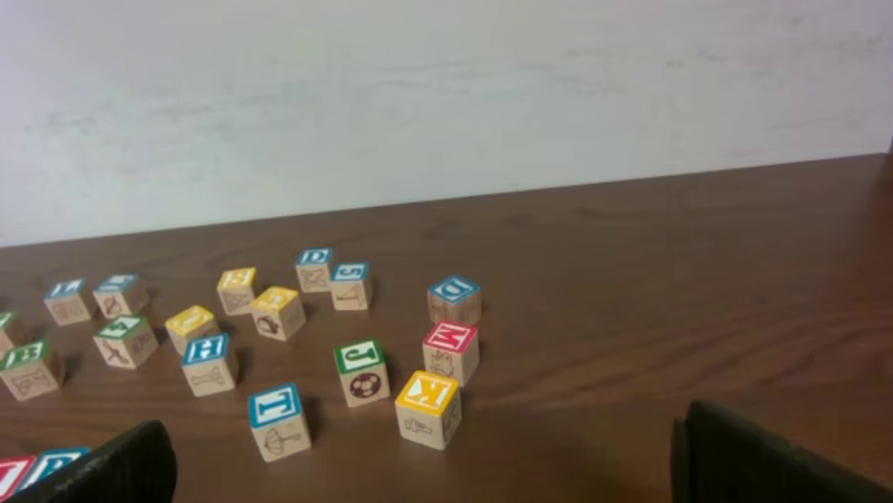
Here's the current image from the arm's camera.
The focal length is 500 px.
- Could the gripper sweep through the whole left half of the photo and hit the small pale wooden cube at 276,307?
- Yes
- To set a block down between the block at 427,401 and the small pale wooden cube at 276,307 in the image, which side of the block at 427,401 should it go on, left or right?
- Left
